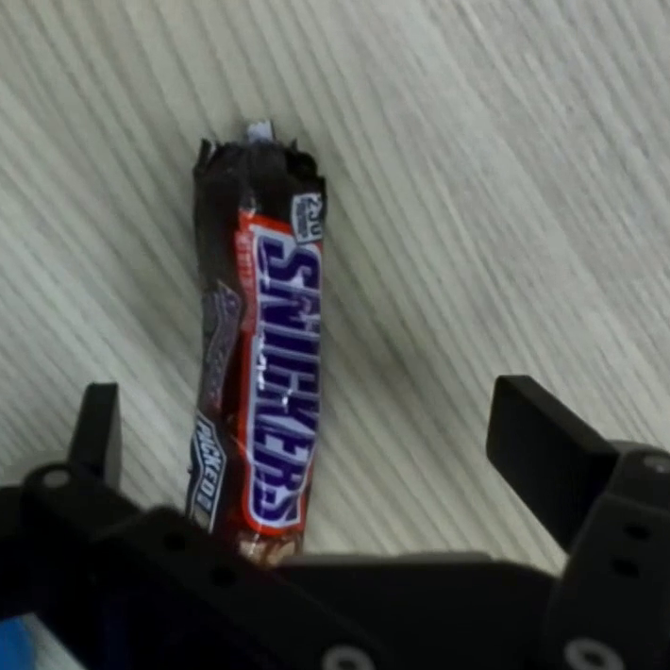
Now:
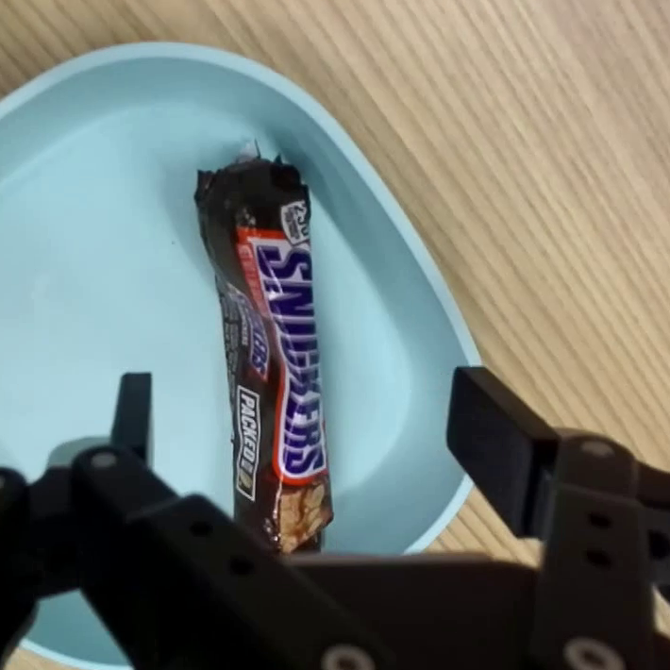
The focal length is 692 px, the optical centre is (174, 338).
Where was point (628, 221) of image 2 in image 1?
out of view
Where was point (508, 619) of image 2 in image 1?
on the gripper
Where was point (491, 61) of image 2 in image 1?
out of view
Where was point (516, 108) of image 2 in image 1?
out of view
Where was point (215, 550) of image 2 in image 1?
on the gripper
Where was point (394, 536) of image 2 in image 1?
out of view
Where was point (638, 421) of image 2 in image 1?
out of view
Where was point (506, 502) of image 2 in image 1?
on the gripper
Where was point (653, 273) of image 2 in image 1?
out of view
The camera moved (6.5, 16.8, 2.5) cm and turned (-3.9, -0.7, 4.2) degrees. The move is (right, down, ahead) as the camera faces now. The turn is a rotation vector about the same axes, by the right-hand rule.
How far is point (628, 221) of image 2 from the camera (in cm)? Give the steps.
Same point in image 1: out of view, so can't triangulate
Estimated depth ≈ 21.1 cm
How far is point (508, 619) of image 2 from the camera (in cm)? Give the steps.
Same point in image 1: it moves with the camera, so can't triangulate
Estimated depth ≈ 8.7 cm
